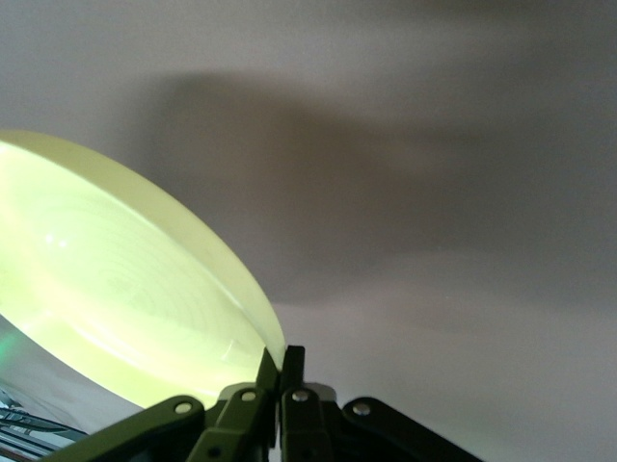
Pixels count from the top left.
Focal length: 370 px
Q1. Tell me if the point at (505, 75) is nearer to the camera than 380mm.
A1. Yes

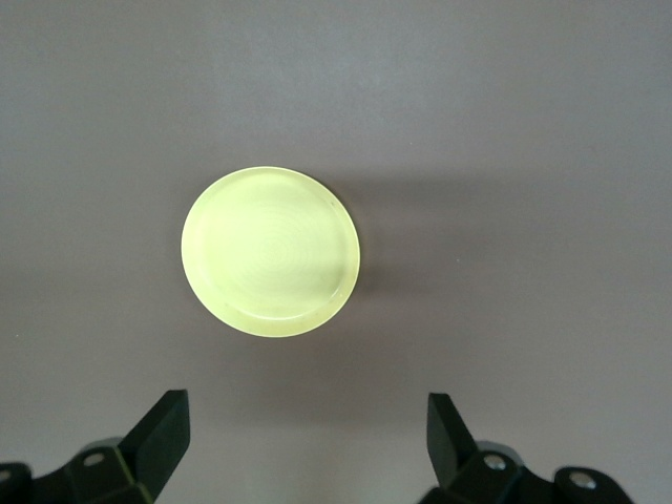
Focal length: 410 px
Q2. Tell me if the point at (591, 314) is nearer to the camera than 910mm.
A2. Yes

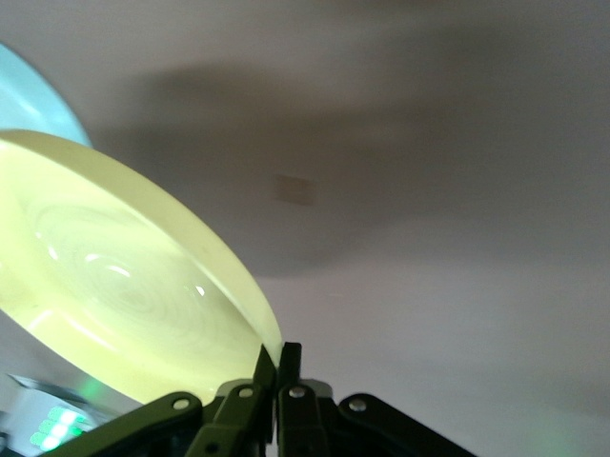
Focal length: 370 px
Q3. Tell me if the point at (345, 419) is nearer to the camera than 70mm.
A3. No

